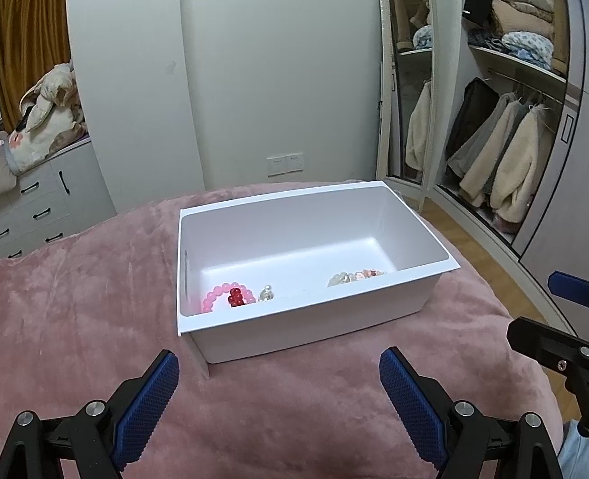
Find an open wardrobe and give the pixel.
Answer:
[513,147]

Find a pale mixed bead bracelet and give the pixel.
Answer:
[358,278]

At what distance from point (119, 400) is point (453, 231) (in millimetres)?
1726

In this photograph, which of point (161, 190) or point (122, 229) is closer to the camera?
point (122, 229)

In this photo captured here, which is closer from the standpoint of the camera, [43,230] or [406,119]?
[43,230]

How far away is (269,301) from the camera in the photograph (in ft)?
0.740

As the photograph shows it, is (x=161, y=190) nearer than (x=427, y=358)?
No

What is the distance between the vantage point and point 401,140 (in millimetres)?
1914

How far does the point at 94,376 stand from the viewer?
24.2 centimetres

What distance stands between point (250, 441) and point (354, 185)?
34.4 centimetres

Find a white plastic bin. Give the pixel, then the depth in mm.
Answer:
(306, 327), 270 mm

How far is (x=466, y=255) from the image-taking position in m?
1.302

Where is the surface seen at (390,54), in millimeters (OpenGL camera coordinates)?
(439, 851, -1001)

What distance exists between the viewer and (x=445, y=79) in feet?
4.077

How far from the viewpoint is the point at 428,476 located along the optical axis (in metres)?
0.175

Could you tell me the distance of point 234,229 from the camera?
361 millimetres

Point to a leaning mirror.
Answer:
(409, 79)

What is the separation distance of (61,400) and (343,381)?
13.83 inches

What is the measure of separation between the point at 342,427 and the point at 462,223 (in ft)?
5.347

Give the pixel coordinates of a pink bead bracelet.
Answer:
(214, 298)

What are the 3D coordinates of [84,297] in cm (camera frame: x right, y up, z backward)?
(-32.5, -7.9, -33.1)

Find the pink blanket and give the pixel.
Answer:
(49, 350)

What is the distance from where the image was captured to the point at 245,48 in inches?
34.76
